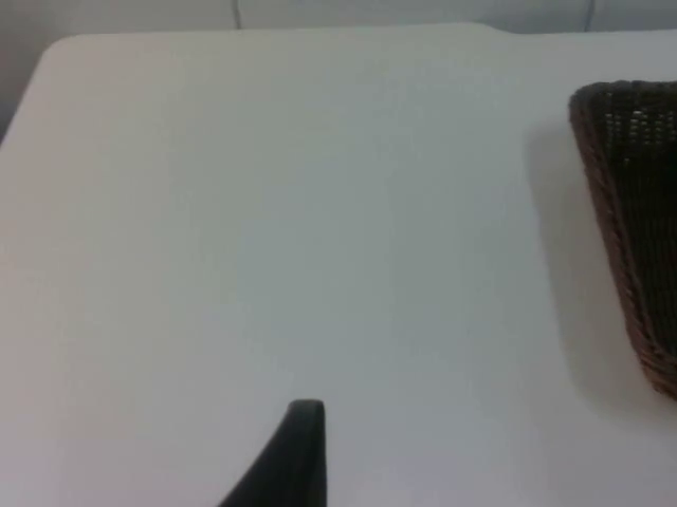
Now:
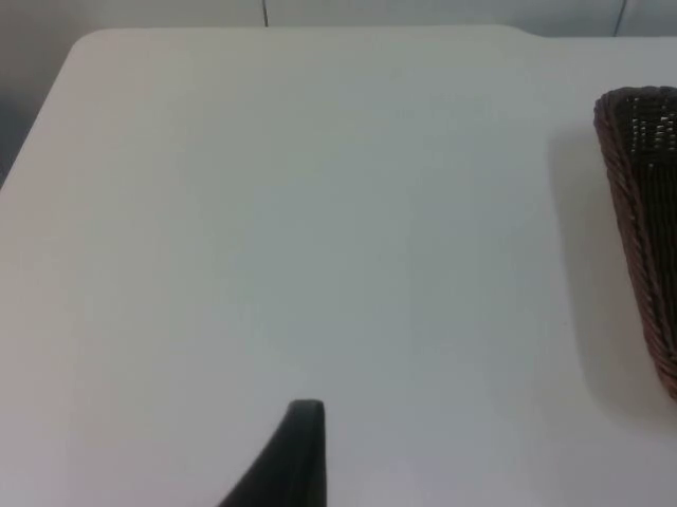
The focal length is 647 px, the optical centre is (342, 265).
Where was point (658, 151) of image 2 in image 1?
[633, 145]
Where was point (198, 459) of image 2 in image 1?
[183, 470]
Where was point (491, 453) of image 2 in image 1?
[478, 452]
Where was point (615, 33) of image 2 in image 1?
[585, 29]
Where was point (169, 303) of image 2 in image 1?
[149, 312]
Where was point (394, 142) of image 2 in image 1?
[371, 142]
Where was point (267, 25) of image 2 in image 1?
[241, 27]
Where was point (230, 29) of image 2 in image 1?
[202, 32]
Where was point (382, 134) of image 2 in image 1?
[359, 135]
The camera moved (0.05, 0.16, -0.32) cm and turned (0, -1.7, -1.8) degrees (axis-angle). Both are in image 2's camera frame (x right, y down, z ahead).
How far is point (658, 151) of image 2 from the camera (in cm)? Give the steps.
Match in image 1: (633, 145)
Lens distortion: small
Corrected for the turn = (633, 145) rotated by (0, 1.7, 1.8) degrees = (660, 153)
Disparity in x = 660 − 658 = 2 px, too small to triangulate
Depth ≈ 56.0 cm
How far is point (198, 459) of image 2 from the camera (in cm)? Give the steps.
Match in image 1: (183, 470)
Lens distortion: small
Corrected for the turn = (183, 470) rotated by (0, 1.7, 1.8) degrees = (197, 464)
Disparity in y = 464 − 459 = 5 px, too small to triangulate
Depth ≈ 40.8 cm
